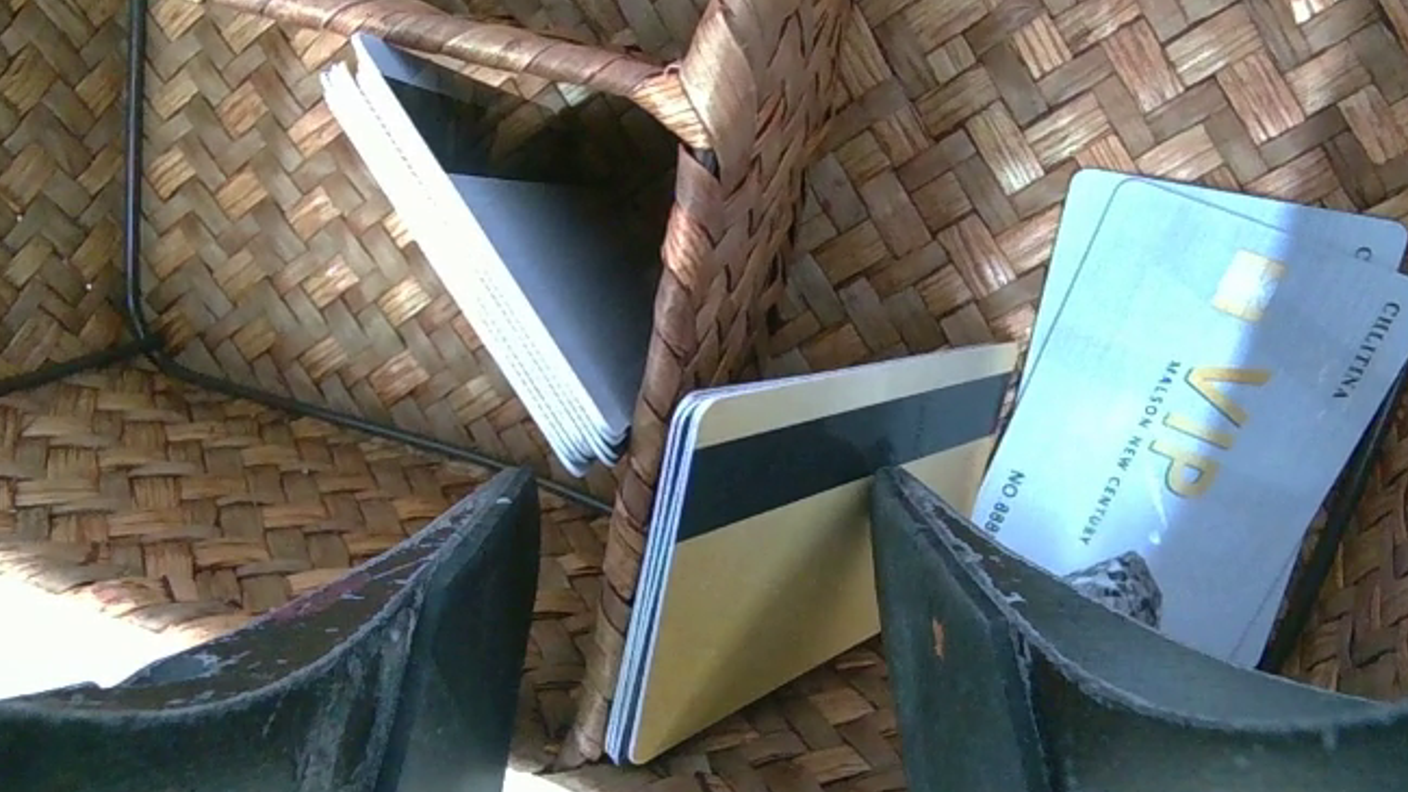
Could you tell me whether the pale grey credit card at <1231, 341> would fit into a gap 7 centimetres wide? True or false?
True
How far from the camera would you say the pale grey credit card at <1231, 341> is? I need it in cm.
I'd say 15.9 centimetres.
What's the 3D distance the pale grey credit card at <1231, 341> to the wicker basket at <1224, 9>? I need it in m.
approx 0.055 metres
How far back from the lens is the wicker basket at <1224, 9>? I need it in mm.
It's 152 millimetres away.
